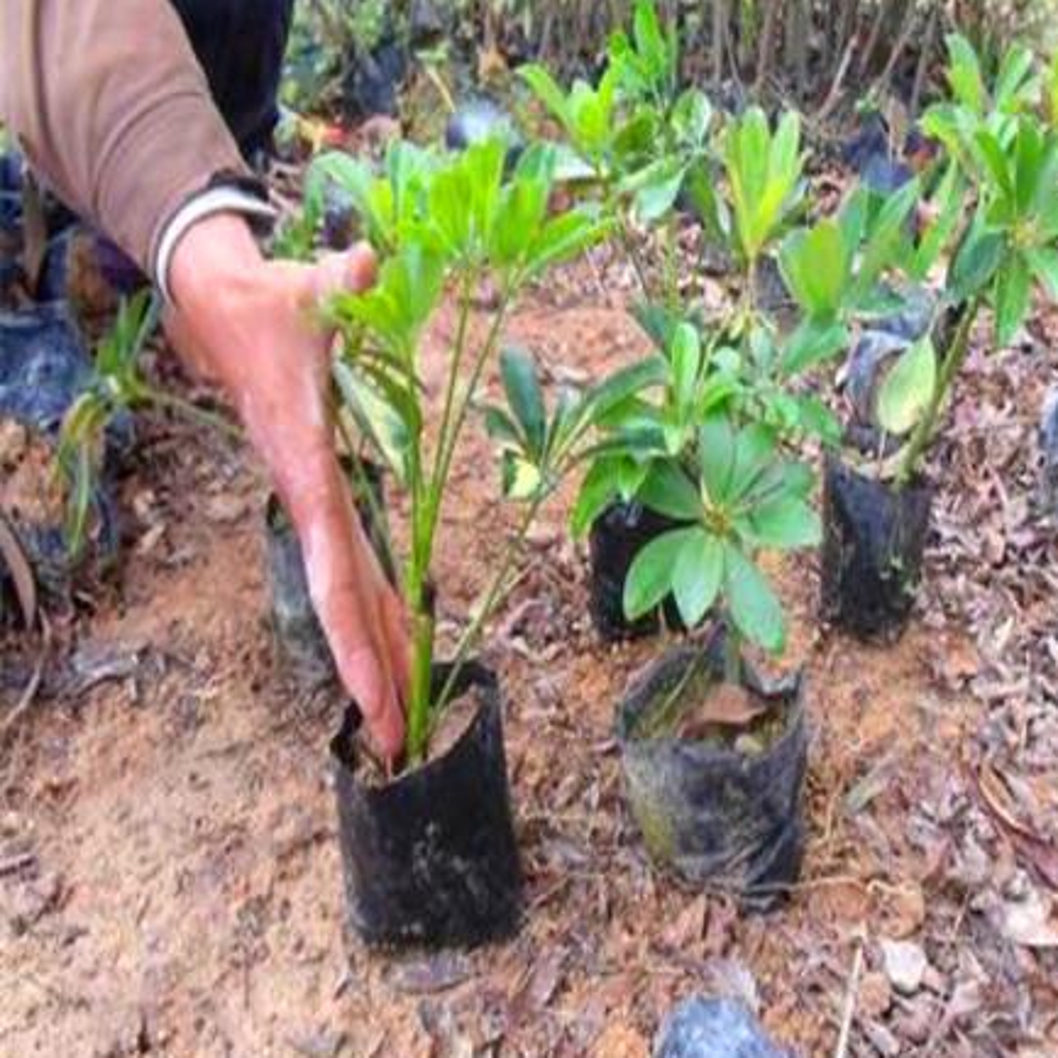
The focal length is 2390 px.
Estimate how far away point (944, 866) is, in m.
0.891
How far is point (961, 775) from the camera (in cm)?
92.8
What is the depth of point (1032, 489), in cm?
108.1
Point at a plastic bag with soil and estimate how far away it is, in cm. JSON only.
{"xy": [431, 829], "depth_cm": 81.1}
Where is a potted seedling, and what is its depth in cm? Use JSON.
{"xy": [414, 433], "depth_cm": 75.6}
